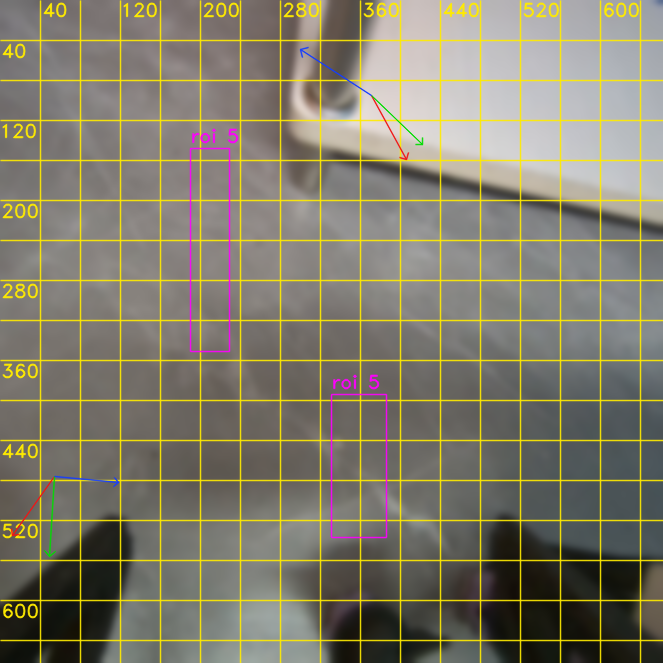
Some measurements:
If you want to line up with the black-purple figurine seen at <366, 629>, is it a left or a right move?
Right
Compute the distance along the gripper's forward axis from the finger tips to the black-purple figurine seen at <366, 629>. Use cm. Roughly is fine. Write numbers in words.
Two centimetres
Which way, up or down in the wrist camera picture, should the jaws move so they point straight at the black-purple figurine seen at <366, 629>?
Down
